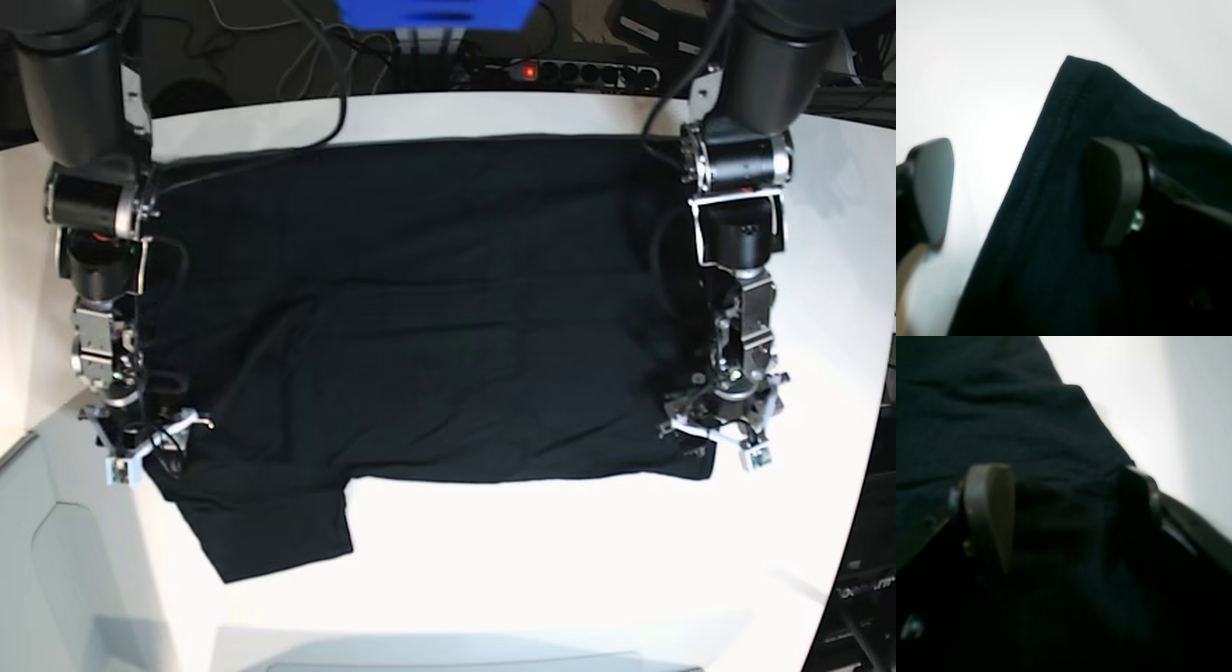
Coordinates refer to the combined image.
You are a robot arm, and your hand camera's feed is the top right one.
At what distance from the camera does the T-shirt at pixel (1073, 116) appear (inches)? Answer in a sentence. Relative to the camera, the T-shirt at pixel (1073, 116) sits at a depth of 5 in.
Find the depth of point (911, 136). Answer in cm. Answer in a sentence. In this image, the depth of point (911, 136) is roughly 12 cm.
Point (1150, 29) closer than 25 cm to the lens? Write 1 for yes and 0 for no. 1
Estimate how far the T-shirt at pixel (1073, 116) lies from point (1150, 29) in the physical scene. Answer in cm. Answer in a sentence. Going straight from point (1150, 29) to the T-shirt at pixel (1073, 116) covers 8 cm.
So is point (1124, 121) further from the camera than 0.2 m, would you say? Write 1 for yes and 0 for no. 0
